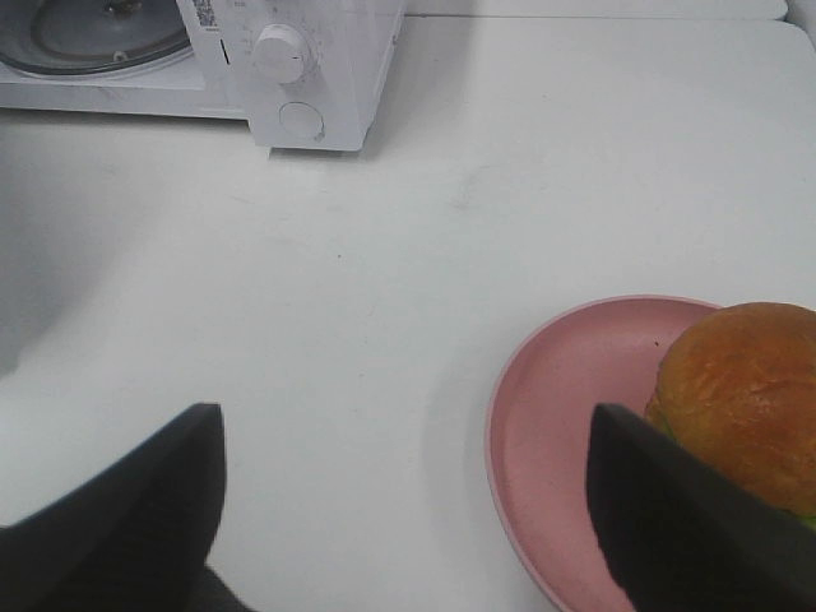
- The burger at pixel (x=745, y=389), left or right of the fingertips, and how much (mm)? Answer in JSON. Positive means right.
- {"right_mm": 149}
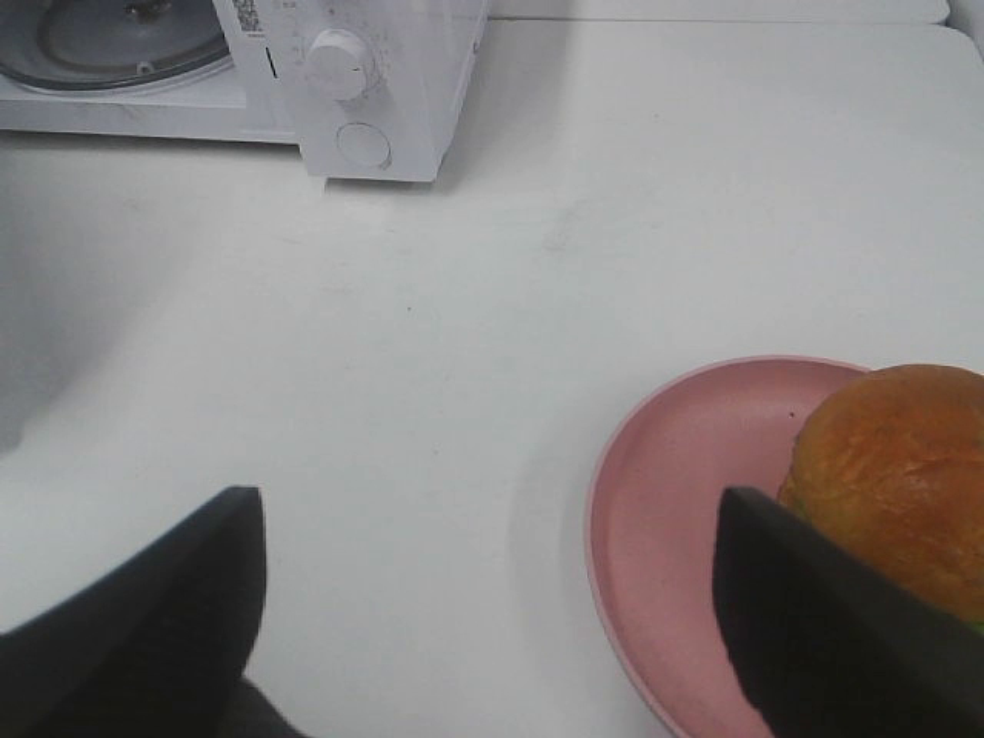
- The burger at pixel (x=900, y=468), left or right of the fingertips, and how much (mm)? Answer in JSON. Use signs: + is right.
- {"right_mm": 150}
